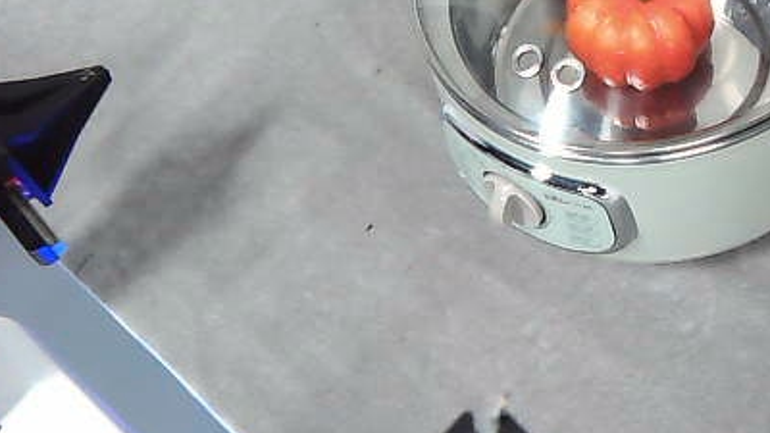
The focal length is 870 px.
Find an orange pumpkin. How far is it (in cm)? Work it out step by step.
Pixel: (638, 29)
Opposite edges: (567, 29), (711, 13)
Apparent span = sqrt((711 - 567)^2 + (29 - 13)^2) = 145 px
Physical span ≈ 7.7 cm
Distance = focal length * physical span / apparent span = 870 * 7.7 / 145 = 46.2 cm
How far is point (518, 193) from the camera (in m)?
0.438
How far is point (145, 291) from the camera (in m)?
0.589
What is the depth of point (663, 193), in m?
0.414
